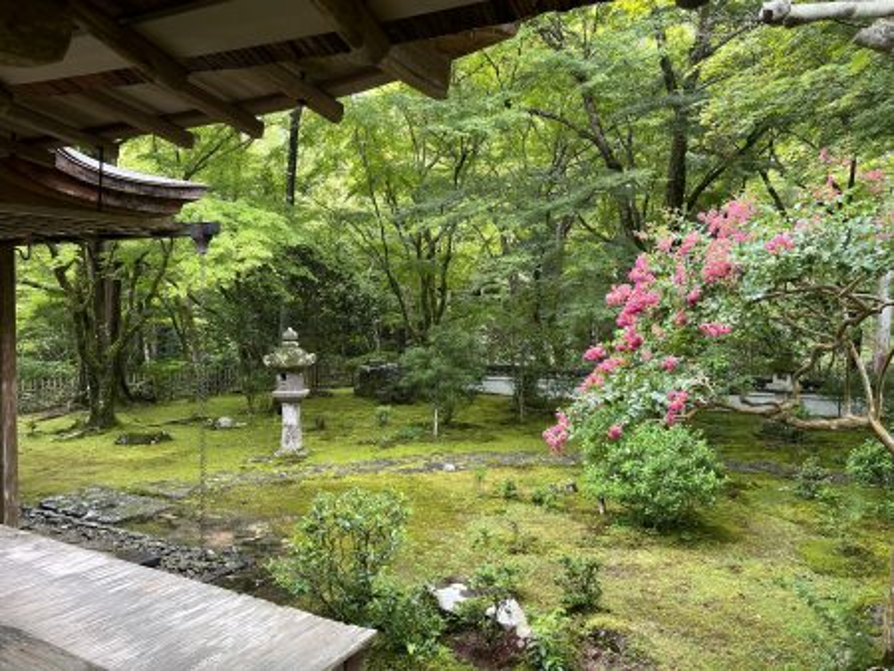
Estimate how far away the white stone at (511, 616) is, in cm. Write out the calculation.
Edges: (491, 606), (530, 636)
Real size ≈ 36.1 cm
Apparent size = √((530 − 491)² + (636 − 606)²) = 49 px
Focal length ≈ 630 px
Depth = focal length × real size / apparent size = 630 × 36.1 / 49 = 464.1 cm
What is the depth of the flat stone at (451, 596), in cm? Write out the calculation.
Edges: (431, 593), (471, 593)
Real size ≈ 30.9 cm
Apparent size = 471 − 431 = 40 px
Depth = focal length × real size / apparent size = 630 × 30.9 / 40 = 486.7 cm
